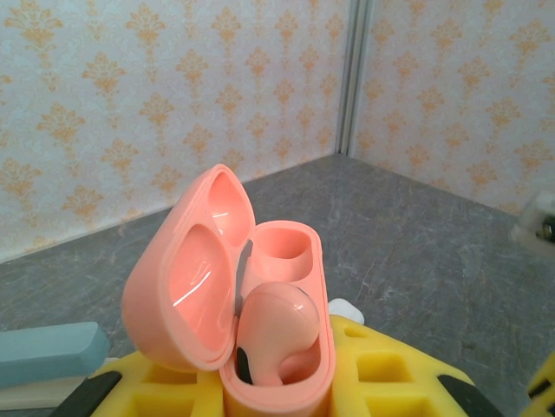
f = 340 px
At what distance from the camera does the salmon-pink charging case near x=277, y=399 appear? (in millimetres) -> 55 mm
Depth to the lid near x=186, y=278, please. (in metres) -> 0.063 m
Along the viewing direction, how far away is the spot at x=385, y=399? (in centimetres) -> 5.6 cm
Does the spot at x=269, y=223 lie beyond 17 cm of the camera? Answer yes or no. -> no
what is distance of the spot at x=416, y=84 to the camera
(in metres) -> 0.729 m
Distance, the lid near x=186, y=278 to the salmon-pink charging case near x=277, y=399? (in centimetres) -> 2.6 cm
